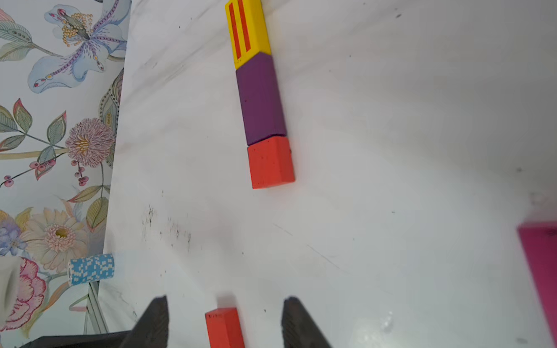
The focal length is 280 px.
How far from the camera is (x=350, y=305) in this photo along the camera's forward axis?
17.8cm

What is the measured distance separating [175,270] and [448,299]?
258mm

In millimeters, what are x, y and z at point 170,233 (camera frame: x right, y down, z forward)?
(-129, 65, 318)

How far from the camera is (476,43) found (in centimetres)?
13.8

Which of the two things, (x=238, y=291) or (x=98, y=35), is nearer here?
(x=238, y=291)

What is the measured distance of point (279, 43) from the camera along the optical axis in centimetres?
20.7

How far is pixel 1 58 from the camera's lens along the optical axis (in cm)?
34.0

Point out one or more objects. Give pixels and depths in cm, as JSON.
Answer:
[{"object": "striped yellow block", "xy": [247, 22], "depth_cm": 20.8}]

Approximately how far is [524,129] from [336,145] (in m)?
0.078

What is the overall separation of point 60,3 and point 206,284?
0.454 m

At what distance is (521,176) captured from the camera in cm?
13.2

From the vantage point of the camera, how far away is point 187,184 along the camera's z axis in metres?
0.291

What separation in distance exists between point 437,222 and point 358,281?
0.171 feet

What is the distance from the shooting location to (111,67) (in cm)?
45.8

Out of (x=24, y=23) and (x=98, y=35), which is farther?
(x=98, y=35)

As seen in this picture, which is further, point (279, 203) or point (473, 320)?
point (279, 203)

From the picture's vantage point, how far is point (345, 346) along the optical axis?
7.15 inches

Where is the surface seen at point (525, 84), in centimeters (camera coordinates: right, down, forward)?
(9.4, -3.3, 13.0)
